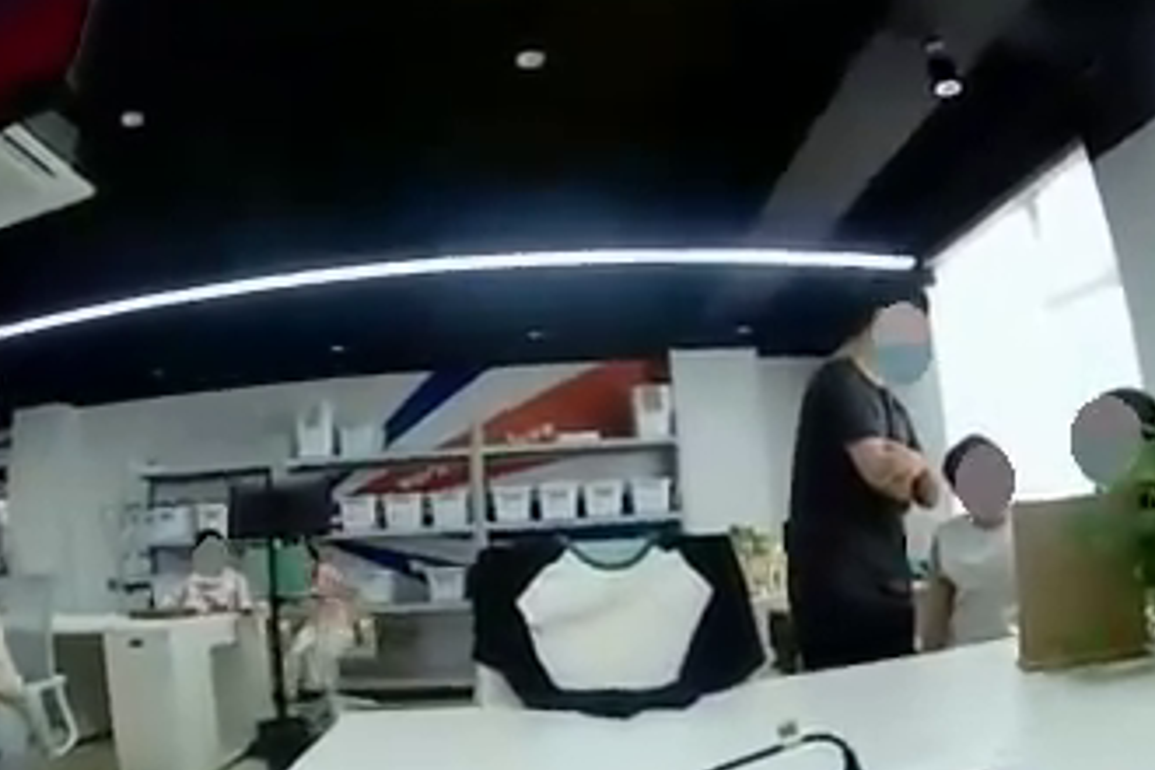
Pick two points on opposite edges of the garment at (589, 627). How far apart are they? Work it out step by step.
Actual span ≈ 46.2 cm
Endpoints: (475, 630), (754, 624)
Span in the image = √((754 - 475)² + (630 - 624)²) = 279 px
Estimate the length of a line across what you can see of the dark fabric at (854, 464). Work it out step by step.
Actual span ≈ 58.7 cm
Endpoints: (844, 608), (861, 371)
Span in the image = √((861 - 844)² + (608 - 371)²) = 238 px
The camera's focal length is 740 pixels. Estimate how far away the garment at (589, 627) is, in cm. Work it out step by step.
Distance = focal length × actual span / span in the image = 740 × 46.2 / 279 = 122.5 cm
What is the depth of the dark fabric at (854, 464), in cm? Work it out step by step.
Distance = focal length × actual span / span in the image = 740 × 58.7 / 238 = 182.5 cm
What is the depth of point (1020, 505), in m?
0.988
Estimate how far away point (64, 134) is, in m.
1.888
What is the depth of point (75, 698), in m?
2.607
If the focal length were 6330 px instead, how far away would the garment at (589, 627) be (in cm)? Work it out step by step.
Distance = focal length × actual span / span in the image = 6330 × 46.2 / 279 = 1048.2 cm
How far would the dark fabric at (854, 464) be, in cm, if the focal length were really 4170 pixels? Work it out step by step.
Distance = focal length × actual span / span in the image = 4170 × 58.7 / 238 = 1028.5 cm
